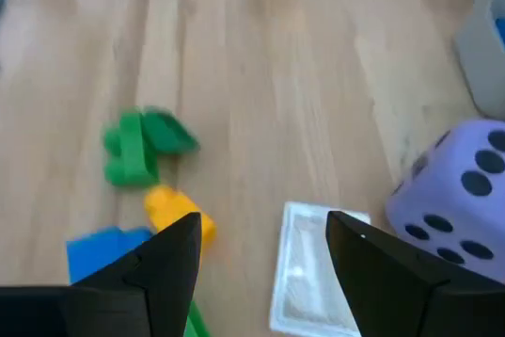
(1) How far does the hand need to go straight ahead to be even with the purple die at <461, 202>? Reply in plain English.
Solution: In the gripper's forward direction, the gap from the tips to the purple die at <461, 202> measures 60mm.
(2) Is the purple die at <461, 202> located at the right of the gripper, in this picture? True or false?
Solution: true
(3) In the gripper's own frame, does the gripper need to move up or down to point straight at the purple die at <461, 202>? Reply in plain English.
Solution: To aim directly at the purple die at <461, 202>, the end effector must shift, in its own frame, down.
